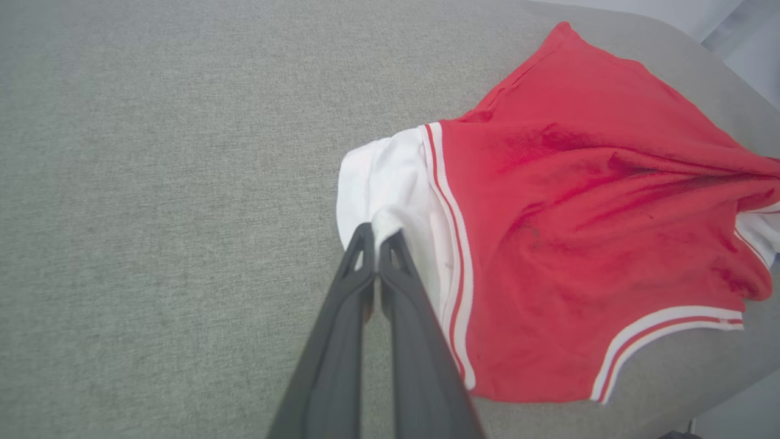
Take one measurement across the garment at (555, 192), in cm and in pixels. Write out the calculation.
Actual size: about 22.1 cm
Edge pixels: (492, 89), (648, 342)
Size in pixels = sqrt((648 - 492)^2 + (342 - 89)^2) = 297 px
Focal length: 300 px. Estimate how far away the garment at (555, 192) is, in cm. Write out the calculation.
Distance = focal length * actual size / size in pixels = 300 * 22.1 / 297 = 22.3 cm
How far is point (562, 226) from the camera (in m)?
0.197
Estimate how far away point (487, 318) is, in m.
0.166
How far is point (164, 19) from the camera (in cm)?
26.9
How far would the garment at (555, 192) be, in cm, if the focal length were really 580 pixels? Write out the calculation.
Distance = focal length * actual size / size in pixels = 580 * 22.1 / 297 = 43.2 cm
